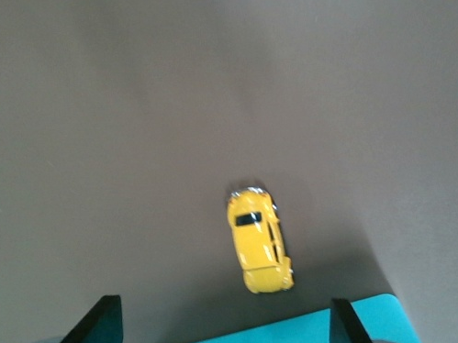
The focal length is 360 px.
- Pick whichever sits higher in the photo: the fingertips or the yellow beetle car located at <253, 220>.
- The yellow beetle car located at <253, 220> is higher in the photo.
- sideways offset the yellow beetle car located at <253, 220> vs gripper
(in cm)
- 1.3cm right.
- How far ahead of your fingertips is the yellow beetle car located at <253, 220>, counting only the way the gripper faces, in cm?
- About 16.2cm, forward only.
